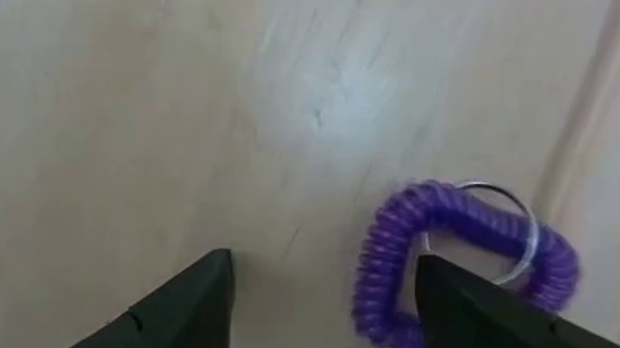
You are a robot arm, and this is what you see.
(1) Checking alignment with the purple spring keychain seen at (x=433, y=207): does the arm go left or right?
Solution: Should be right.
